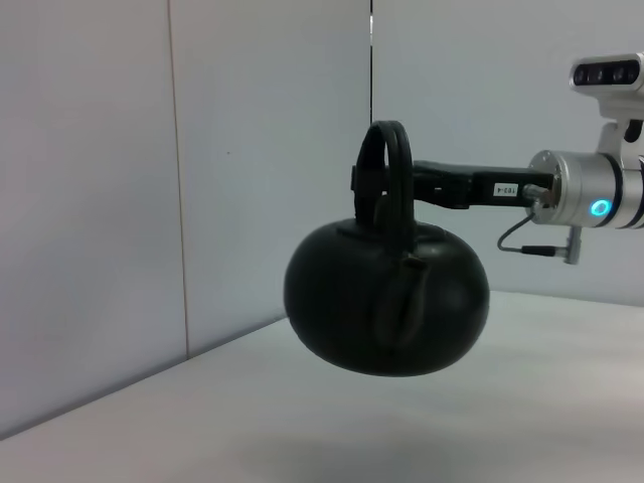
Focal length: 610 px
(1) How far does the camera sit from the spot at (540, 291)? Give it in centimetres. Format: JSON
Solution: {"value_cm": 86.7}
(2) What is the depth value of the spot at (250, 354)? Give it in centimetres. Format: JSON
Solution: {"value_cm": 64.9}
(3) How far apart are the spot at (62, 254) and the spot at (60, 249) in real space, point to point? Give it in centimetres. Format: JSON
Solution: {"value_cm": 0.5}
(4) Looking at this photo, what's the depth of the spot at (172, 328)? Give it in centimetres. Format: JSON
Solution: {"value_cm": 63.3}
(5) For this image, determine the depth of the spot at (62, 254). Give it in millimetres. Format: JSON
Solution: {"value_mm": 521}
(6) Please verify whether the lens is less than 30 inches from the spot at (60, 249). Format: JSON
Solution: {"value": true}
